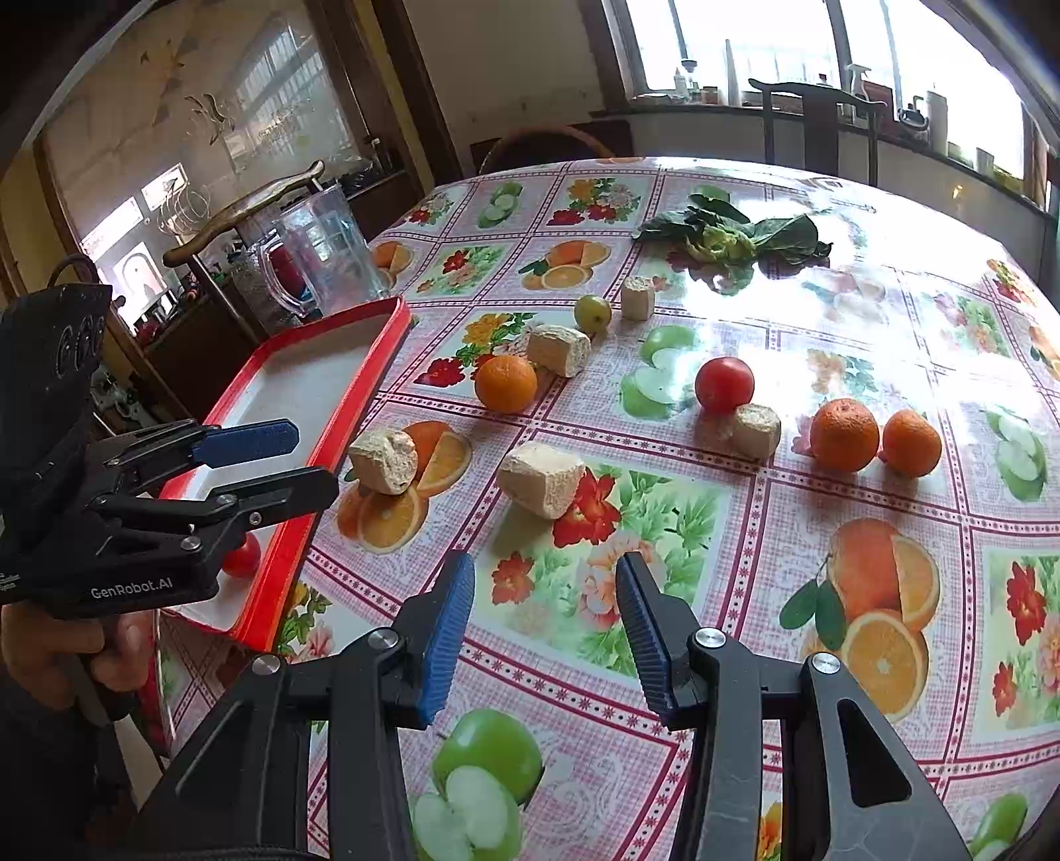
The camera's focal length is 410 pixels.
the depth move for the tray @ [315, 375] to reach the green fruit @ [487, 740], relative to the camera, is closer
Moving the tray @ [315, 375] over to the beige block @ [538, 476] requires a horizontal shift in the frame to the right.
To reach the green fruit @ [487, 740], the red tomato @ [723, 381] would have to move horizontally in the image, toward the left.
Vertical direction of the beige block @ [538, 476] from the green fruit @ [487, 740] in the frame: up
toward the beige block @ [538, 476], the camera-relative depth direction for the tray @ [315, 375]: closer
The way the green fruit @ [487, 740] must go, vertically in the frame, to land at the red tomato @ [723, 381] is up.
